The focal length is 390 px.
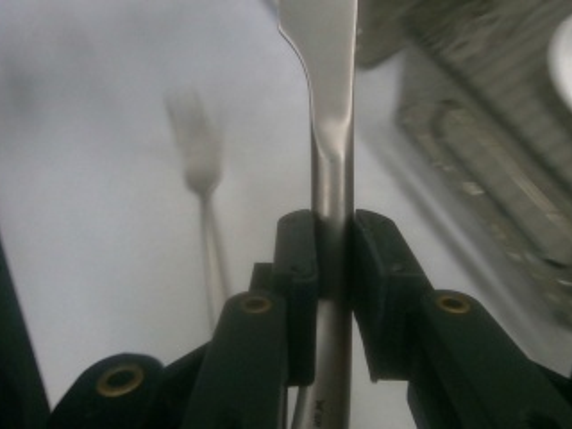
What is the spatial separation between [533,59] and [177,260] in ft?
0.779

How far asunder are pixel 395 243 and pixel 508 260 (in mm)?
149

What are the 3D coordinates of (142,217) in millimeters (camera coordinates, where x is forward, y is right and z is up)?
(238, -87, -2)

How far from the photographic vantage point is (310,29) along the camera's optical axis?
0.087 m

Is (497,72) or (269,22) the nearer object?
(497,72)

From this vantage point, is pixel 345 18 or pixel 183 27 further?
pixel 183 27

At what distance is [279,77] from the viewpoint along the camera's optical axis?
0.816 ft

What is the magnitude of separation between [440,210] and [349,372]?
14.1cm

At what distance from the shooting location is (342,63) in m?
0.086

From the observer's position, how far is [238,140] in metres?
0.241

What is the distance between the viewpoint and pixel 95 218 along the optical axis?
243mm

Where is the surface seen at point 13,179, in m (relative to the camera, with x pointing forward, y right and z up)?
(0.262, -0.181, 0.023)

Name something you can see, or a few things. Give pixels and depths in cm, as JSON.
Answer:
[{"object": "knife", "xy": [331, 108], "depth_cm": 8.6}]

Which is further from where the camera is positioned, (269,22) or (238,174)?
(269,22)

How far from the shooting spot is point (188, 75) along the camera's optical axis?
26.1 centimetres

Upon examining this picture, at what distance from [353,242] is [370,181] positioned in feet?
0.451

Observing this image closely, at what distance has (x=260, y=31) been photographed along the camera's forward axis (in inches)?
10.29

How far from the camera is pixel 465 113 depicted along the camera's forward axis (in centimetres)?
15.4
